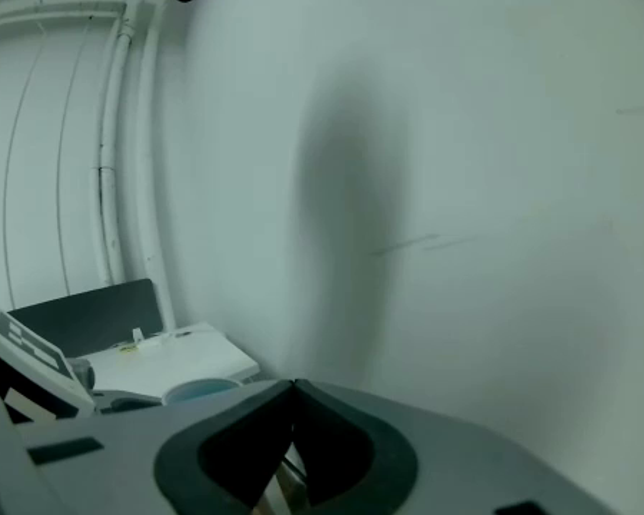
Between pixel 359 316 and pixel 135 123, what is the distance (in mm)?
1388

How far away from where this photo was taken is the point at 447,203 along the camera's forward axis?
0.245 m

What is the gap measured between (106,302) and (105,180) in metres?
0.546

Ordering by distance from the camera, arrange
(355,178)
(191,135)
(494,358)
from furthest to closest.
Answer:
(191,135), (355,178), (494,358)

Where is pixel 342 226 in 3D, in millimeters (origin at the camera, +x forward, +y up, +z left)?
(368, 52, -35)

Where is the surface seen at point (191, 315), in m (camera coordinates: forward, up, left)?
(0.948, -0.286, 0.655)

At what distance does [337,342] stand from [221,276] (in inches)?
24.45

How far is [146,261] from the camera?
76.2 centimetres

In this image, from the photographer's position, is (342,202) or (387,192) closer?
(387,192)

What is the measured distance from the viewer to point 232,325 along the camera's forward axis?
83.6cm

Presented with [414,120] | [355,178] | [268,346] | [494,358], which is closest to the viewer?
[494,358]

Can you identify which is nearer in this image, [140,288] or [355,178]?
[355,178]

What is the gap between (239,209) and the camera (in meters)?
0.633

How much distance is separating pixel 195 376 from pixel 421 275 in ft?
1.629

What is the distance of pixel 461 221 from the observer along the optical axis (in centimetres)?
23.5

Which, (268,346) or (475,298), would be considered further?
(268,346)

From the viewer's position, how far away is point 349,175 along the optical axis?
34.1 centimetres

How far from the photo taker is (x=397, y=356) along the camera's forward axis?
32.1cm

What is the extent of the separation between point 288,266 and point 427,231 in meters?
0.319

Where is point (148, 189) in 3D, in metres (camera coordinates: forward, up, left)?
(0.798, 0.329, 0.782)

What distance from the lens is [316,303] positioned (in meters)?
0.446

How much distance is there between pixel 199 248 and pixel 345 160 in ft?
3.086

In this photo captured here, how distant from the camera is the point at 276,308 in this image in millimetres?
563
